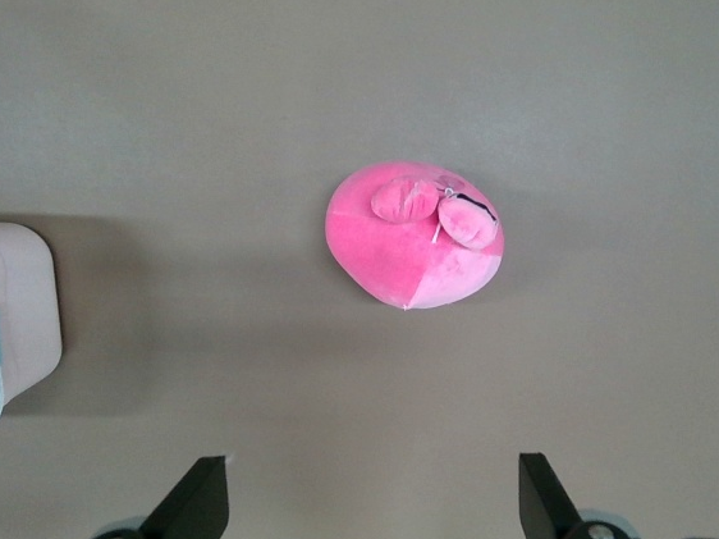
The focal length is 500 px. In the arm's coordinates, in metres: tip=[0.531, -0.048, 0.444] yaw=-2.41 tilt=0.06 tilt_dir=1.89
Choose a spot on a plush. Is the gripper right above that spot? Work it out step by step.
Plush: at (412, 231)
Where the gripper would land: (399, 289)
Offset right in the image ≈ 0.012 m
Offset up in the image ≈ 0.057 m
Image right, in the arm's axes = (cos(yaw), sin(yaw)) = (cos(-2.41), sin(-2.41)) = (-0.744, -0.668)
Image up, in the arm's axes = (-sin(yaw), cos(yaw)) = (0.668, -0.744)
Move = offset right × image right + offset up × image up = 0.012 × (-0.744, -0.668) + 0.057 × (0.668, -0.744) = (0.029, -0.050) m
Goal = tip + move = (0.531, -0.048) + (0.029, -0.050) = (0.560, -0.098) m
Length of the move = √(0.029² + (-0.050)²) = 0.058 m
Lined up (within 0.02 m)? 0.058 ≥ 0.02, so no
